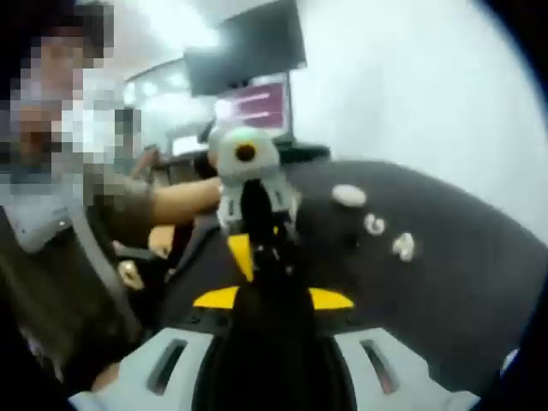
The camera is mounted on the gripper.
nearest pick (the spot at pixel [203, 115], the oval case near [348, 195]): the oval case near [348, 195]
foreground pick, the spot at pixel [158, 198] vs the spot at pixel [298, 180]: the spot at pixel [158, 198]
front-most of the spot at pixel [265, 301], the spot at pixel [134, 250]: the spot at pixel [265, 301]
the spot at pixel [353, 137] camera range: 97.2 centimeters
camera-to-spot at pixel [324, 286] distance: 14.2 centimeters
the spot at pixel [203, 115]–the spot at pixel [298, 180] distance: 238.5 centimeters
